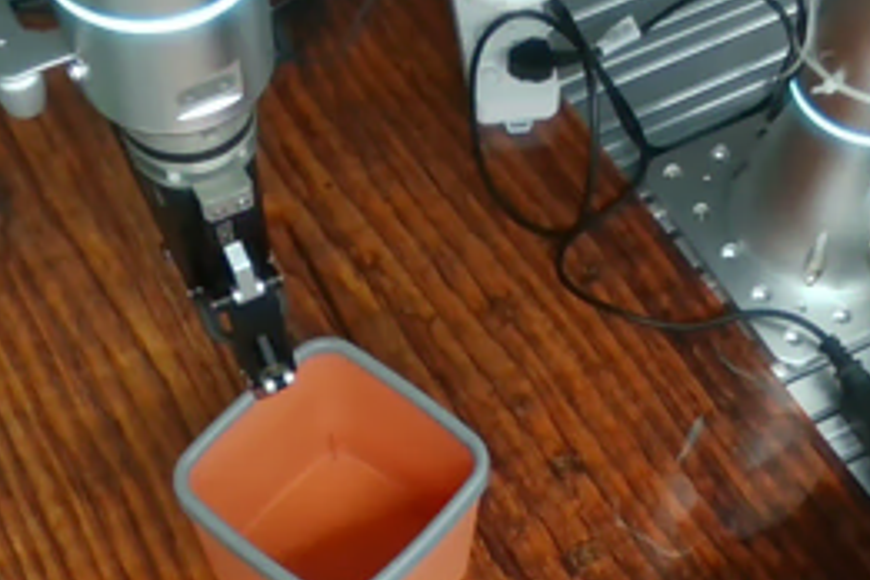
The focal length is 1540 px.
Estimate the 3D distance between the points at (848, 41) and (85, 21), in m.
0.54
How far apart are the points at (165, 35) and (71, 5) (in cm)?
4.2
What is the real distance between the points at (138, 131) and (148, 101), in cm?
2.5
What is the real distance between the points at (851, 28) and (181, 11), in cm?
51.2
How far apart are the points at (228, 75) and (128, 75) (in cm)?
4.6
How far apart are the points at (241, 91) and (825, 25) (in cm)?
46.9
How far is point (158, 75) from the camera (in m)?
0.70
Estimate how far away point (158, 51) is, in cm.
69.2
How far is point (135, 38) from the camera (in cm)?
69.4
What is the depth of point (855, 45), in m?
1.02
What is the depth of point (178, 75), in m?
0.71
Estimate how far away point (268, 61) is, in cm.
75.1
